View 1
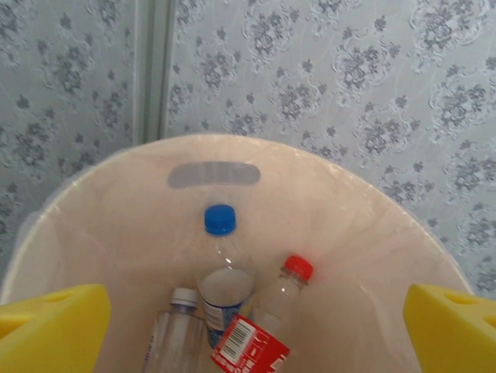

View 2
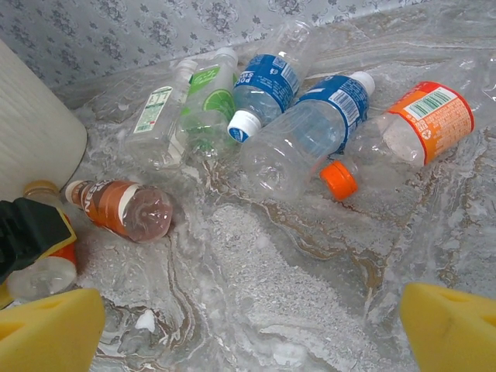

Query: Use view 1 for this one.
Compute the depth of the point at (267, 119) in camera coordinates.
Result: 41.8 cm.
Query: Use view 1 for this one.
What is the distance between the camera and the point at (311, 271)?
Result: 31.8 cm.
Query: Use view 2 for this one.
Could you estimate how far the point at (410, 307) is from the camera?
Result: 8.9 cm.
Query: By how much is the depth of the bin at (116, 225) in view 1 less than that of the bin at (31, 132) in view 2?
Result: 15.2 cm.
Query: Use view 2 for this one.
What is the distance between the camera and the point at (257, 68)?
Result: 31.1 cm.
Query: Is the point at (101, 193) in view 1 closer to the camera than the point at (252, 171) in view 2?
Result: Yes.
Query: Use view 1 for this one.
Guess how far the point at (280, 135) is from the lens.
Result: 42.3 cm.
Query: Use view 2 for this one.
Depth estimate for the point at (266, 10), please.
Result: 45.5 cm.
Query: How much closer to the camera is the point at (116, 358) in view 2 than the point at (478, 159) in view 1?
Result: 8.6 cm.
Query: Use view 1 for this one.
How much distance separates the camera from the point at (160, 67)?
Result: 41.7 cm.
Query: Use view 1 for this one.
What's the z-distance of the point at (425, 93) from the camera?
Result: 33.4 cm.
